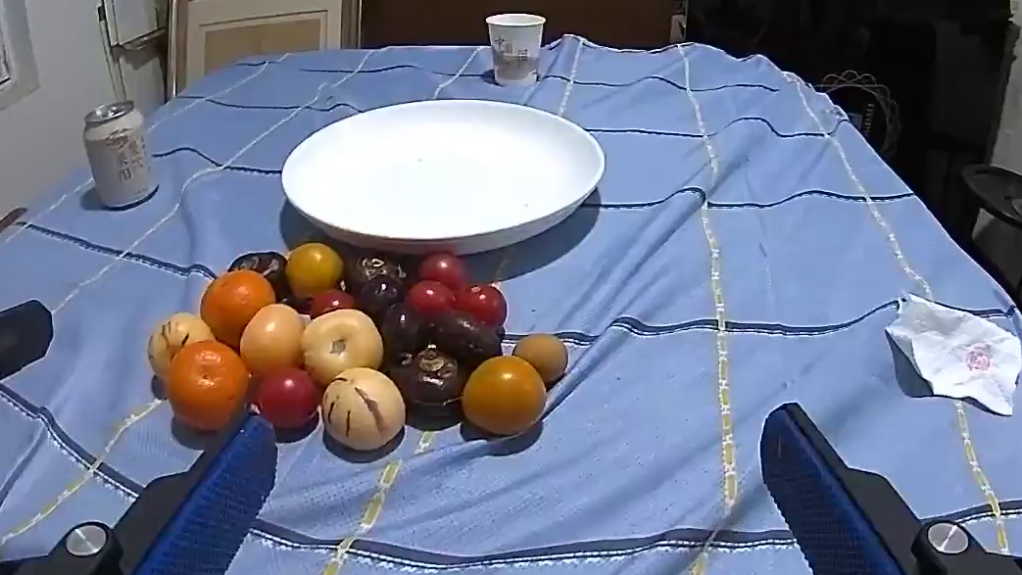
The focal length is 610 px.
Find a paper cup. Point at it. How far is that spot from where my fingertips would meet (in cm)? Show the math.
Where the fingertips would meet: at (527, 409), depth ≈ 12.9 cm
Paper cup: at (516, 48), depth ≈ 71.0 cm
Ahead = object depth - fingertip depth = 71.0 - 12.9 = 58.1 cm
Right of the fingertips ≈ -0.8 cm
Down from the fingertips ≈ -27.3 cm
Distance = √(ahead² + right² + down²) = √(58.1² + (-0.8)² + (-27.3)²) = 64.2 cm
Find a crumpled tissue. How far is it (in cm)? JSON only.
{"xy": [955, 352], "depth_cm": 28.8}
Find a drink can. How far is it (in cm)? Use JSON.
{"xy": [120, 154], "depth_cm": 45.5}
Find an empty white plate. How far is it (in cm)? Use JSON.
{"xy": [443, 175], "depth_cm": 50.6}
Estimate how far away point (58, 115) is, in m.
1.231
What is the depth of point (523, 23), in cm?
70.3
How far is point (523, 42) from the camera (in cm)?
70.8
